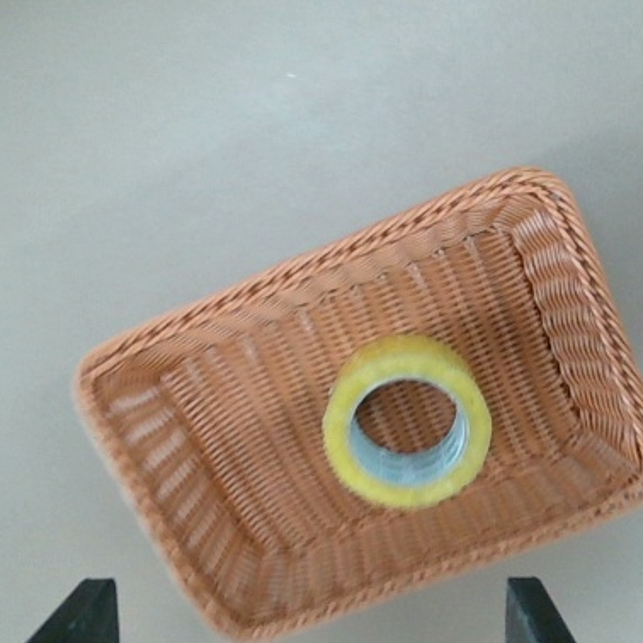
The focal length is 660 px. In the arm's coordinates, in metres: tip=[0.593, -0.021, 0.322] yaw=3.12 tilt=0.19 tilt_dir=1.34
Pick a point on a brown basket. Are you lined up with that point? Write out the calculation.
Brown basket: at (204, 400)
Spot straight below the gripper: (359, 307)
Offset right in the picture: about -0.118 m
Offset up in the picture: about -0.069 m
Picture right, in the arm's axes = (cos(yaw), sin(yaw)) = (cos(3.12), sin(3.12)) = (-1.000, 0.022)
Picture up, in the arm's axes = (-sin(yaw), cos(yaw)) = (-0.022, -1.000)
Move = offset right * picture right + offset up * picture up = -0.118 * (-1.000, 0.022) + (-0.069) * (-0.022, -1.000) = (0.120, 0.066) m
New position = tip + move = (0.593, -0.021) + (0.120, 0.066) = (0.713, 0.045) m
Distance to move = sqrt(0.120^2 + 0.066^2) = 0.137 m
Lined up (within 0.02 m)? 0.137 >= 0.02, so no
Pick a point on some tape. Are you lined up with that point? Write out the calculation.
Tape: at (386, 477)
Spot straight below the gripper: (359, 307)
Offset right in the picture: about 0.018 m
Offset up in the picture: about -0.111 m
Picture right, in the arm's axes = (cos(yaw), sin(yaw)) = (cos(3.12), sin(3.12)) = (-1.000, 0.022)
Picture up, in the arm's axes = (-sin(yaw), cos(yaw)) = (-0.022, -1.000)
Move = offset right * picture right + offset up * picture up = 0.018 * (-1.000, 0.022) + (-0.111) * (-0.022, -1.000) = (-0.016, 0.111) m
New position = tip + move = (0.593, -0.021) + (-0.016, 0.111) = (0.577, 0.090) m
Distance to move = sqrt((-0.016)^2 + 0.111^2) = 0.112 m
Lined up (within 0.02 m)? 0.112 >= 0.02, so no
